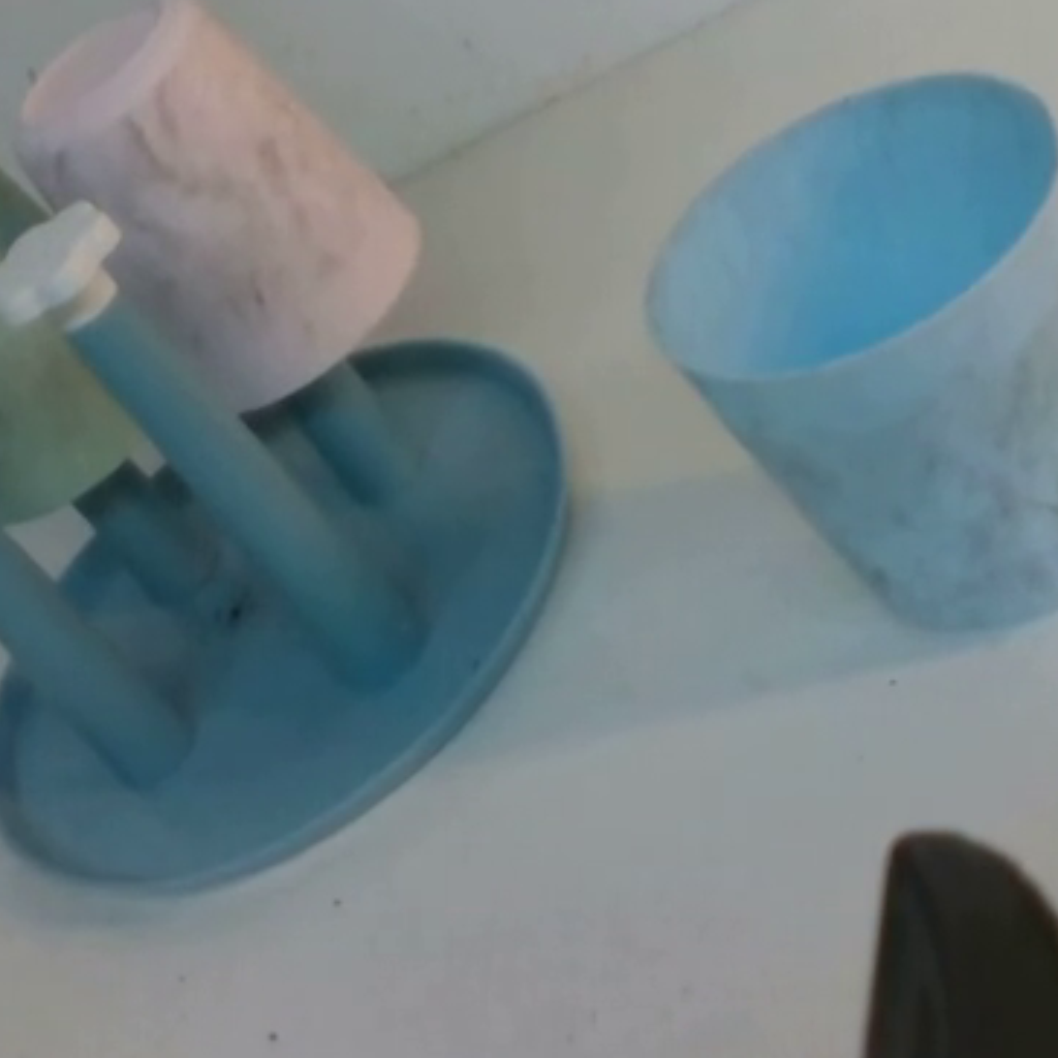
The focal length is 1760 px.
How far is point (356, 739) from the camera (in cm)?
43.8
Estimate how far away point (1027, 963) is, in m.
0.10
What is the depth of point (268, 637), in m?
0.49
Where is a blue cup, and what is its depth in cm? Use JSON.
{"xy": [911, 350], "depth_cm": 30.1}
